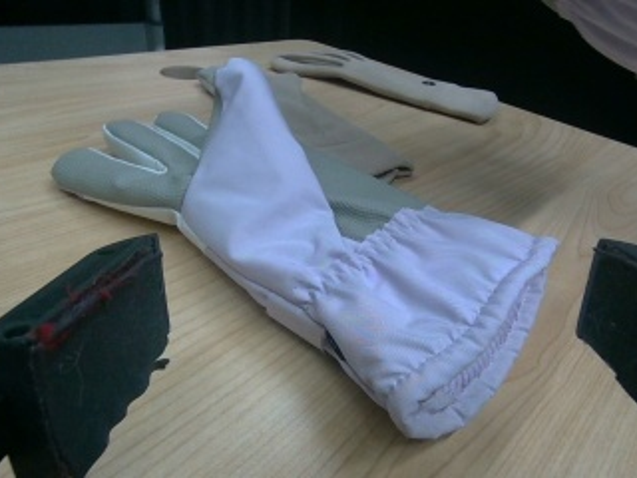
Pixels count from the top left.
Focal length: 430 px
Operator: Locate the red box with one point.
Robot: I can't tell, because I don't see any red box.
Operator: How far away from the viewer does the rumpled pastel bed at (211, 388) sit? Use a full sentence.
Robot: This image doesn't seem to have a rumpled pastel bed in it.
Operator: Of the point at (100, 70) and the point at (317, 413), which has the smaller depth? Use a full sentence.
Robot: In the depth comparison of the point at (100, 70) and the point at (317, 413), the closer one is the point at (317, 413).
Operator: Give a pixel on the lilac cuff, and its distance along the optical axis in mm.
Robot: (309, 220), 184 millimeters
